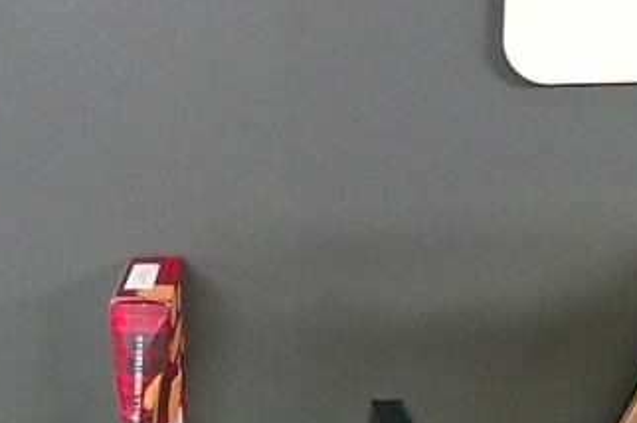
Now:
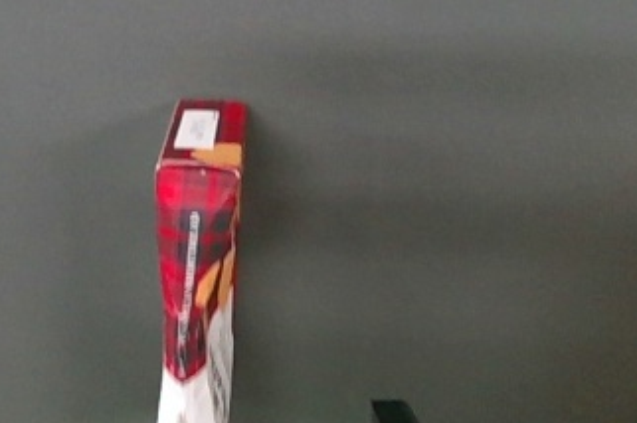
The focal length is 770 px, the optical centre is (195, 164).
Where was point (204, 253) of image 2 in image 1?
[149, 366]
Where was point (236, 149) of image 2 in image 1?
[170, 288]
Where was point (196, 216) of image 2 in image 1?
[141, 338]
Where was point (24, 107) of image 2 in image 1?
[13, 269]
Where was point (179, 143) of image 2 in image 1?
[127, 286]
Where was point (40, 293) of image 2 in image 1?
out of view
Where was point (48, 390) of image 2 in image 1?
out of view
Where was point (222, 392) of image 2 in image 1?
out of view
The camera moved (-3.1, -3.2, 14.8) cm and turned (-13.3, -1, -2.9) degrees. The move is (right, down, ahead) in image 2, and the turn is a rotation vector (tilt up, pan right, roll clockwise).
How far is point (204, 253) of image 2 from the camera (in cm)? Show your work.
Same point in image 1: (149, 366)
Lens distortion: small
With the camera's turn undone = (149, 366) rotated by (13.3, 1, 2.9) degrees = (158, 181)
Parallax in y = 181 - 253 = -72 px
Pixels from centre = 181 - 164 = 17 px
Depth = (focal length * move down - pixels from centre * move ahead) / parallax = (770 * (-3.2) - 17 * 14.8) / (-72) = (-2464 - 251.6) / (-72) = -2715.6 / (-72) = 37.7 cm
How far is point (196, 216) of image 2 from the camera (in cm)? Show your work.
Same point in image 1: (141, 338)
Lens distortion: small
With the camera's turn undone = (141, 338) rotated by (13.3, 1, 2.9) degrees = (152, 154)
Parallax in y = 154 - 216 = -62 px
Pixels from centre = 154 - 164 = -10 px
Depth = (focal length * move down - pixels from centre * move ahead) / parallax = (770 * (-3.2) - (-10) * 14.8) / (-62) = (-2464 - (-148)) / (-62) = -2316 / (-62) = 37.4 cm
